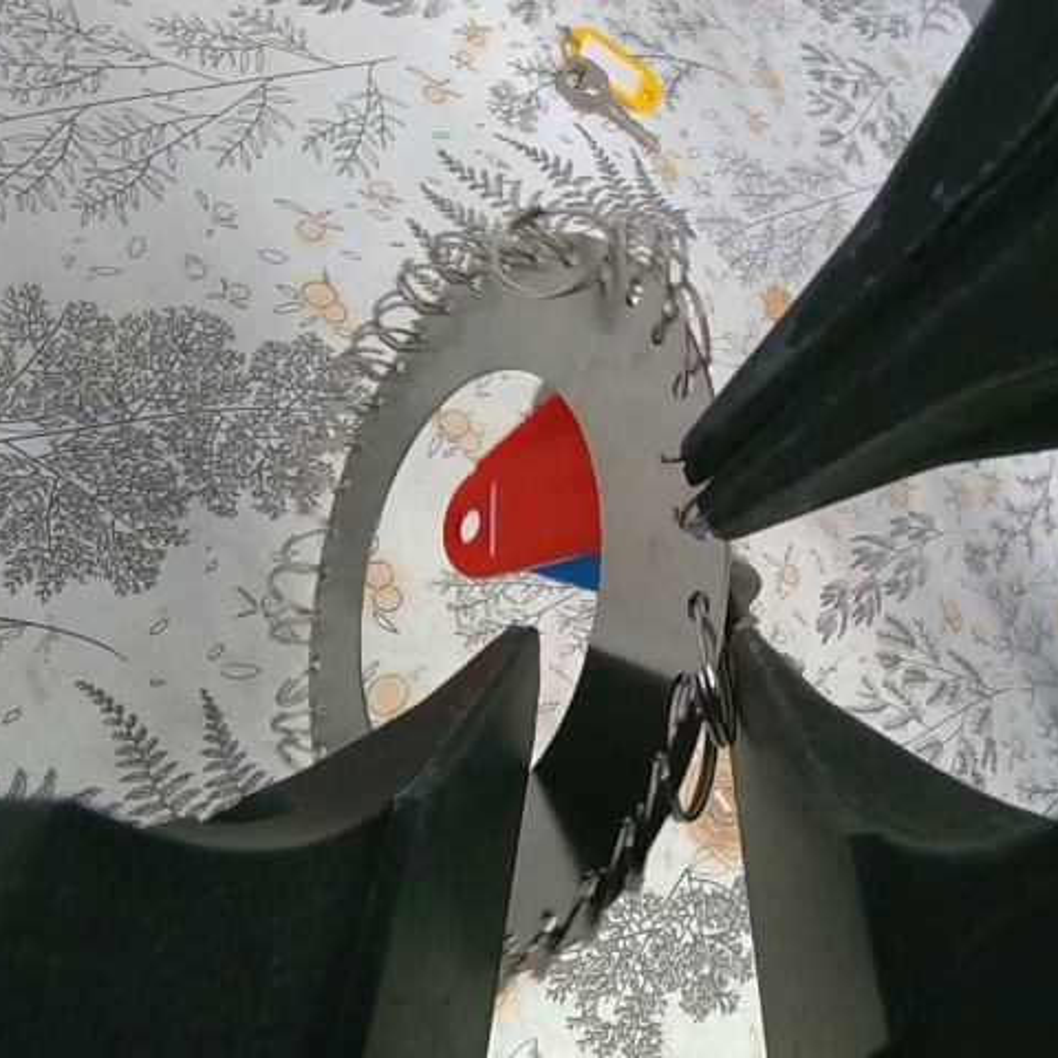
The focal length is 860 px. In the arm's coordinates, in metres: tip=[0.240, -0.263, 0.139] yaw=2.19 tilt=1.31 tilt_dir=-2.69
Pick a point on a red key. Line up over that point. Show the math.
Red key: at (523, 512)
Going straight down, the gripper lands at: (394, 743)
Offset right in the image ≈ -0.019 m (measured in the arm's xy plane; from this camera angle, the point appears right of the landing spot)
Offset up in the image ≈ 0.022 m
Image right, in the arm's axes = (cos(yaw), sin(yaw)) = (cos(2.19), sin(2.19)) = (-0.580, 0.814)
Image up, in the arm's axes = (-sin(yaw), cos(yaw)) = (-0.814, -0.580)
Move = offset right × image right + offset up × image up = -0.019 × (-0.580, 0.814) + 0.022 × (-0.814, -0.580) = (-0.007, -0.028) m
Target = tip + move = (0.240, -0.263) + (-0.007, -0.028) = (0.233, -0.291) m
Distance to move = √((-0.007)² + (-0.028)²) = 0.029 m
Lined up to begin with (within 0.02 m)? 0.029 ≥ 0.02, so no
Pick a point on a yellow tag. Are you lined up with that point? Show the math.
Yellow tag: at (635, 82)
Going straight down, the gripper lands at: (394, 743)
Offset right in the image ≈ 0.073 m
Offset up in the image ≈ 0.302 m
Image right, in the arm's axes = (cos(yaw), sin(yaw)) = (cos(2.19), sin(2.19)) = (-0.580, 0.814)
Image up, in the arm's axes = (-sin(yaw), cos(yaw)) = (-0.814, -0.580)
Move = offset right × image right + offset up × image up = 0.073 × (-0.580, 0.814) + 0.302 × (-0.814, -0.580) = (-0.288, -0.116) m
Target = tip + move = (0.240, -0.263) + (-0.288, -0.116) = (-0.048, -0.379) m
Distance to move = √((-0.288)² + (-0.116)²) = 0.310 m
Lined up (within 0.02 m)? 0.310 ≥ 0.02, so no
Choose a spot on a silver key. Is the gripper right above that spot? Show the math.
Silver key: at (583, 82)
Going straight down, the gripper lands at: (394, 743)
Offset right in the image ≈ 0.047 m
Offset up in the image ≈ 0.286 m
Image right, in the arm's axes = (cos(yaw), sin(yaw)) = (cos(2.19), sin(2.19)) = (-0.580, 0.814)
Image up, in the arm's axes = (-sin(yaw), cos(yaw)) = (-0.814, -0.580)
Move = offset right × image right + offset up × image up = 0.047 × (-0.580, 0.814) + 0.286 × (-0.814, -0.580) = (-0.260, -0.128) m
Target = tip + move = (0.240, -0.263) + (-0.260, -0.128) = (-0.020, -0.391) m
Distance to move = √((-0.260)² + (-0.128)²) = 0.290 m
Lined up (within 0.02 m)? 0.290 ≥ 0.02, so no
